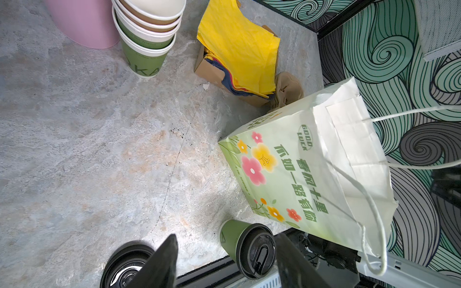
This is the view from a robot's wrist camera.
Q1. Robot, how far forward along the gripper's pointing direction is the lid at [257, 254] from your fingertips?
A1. around 4.6 inches

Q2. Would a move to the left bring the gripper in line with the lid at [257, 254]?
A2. no

